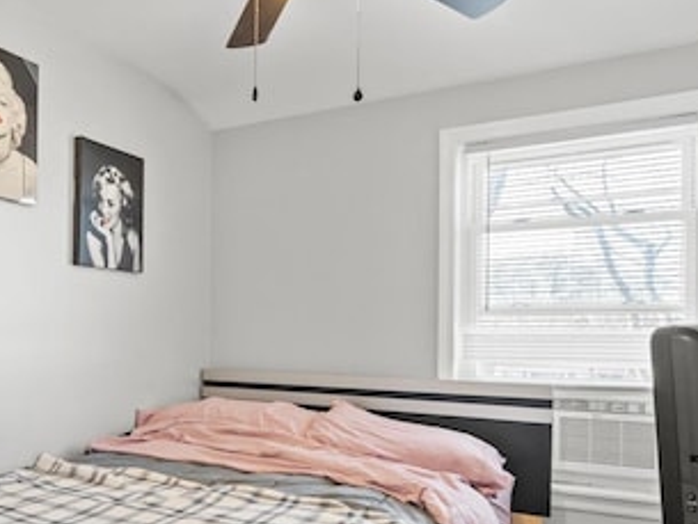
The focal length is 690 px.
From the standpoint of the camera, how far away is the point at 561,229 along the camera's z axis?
3.31 m

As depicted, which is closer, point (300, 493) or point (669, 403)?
point (669, 403)

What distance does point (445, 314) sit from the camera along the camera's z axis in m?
3.36

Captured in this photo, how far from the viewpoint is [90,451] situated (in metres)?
2.73

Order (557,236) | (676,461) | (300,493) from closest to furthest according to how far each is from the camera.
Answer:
(676,461) → (300,493) → (557,236)

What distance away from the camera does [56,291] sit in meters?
2.70

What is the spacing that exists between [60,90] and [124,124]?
1.40 ft

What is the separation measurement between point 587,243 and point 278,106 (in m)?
1.61

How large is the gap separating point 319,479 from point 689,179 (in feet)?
6.44

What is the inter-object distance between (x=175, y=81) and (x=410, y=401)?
193 cm

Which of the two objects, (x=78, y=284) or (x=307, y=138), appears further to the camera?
(x=307, y=138)

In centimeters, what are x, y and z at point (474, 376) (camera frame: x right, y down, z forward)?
(56, 54, 335)

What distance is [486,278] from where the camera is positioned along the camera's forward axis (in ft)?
11.2

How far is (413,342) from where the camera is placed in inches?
134

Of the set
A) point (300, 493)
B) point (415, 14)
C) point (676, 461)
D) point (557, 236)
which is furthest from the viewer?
point (557, 236)

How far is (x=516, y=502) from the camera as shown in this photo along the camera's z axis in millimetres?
3014

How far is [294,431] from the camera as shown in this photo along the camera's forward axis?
2855mm

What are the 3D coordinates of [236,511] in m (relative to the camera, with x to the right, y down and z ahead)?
(-0.34, 0.75, 1.98)

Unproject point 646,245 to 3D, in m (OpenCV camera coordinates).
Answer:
(1.20, -0.05, 3.18)

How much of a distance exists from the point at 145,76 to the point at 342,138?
1.03 meters

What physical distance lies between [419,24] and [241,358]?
1856mm

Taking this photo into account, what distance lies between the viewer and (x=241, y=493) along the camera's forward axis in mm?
2187

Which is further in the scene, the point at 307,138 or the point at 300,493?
the point at 307,138
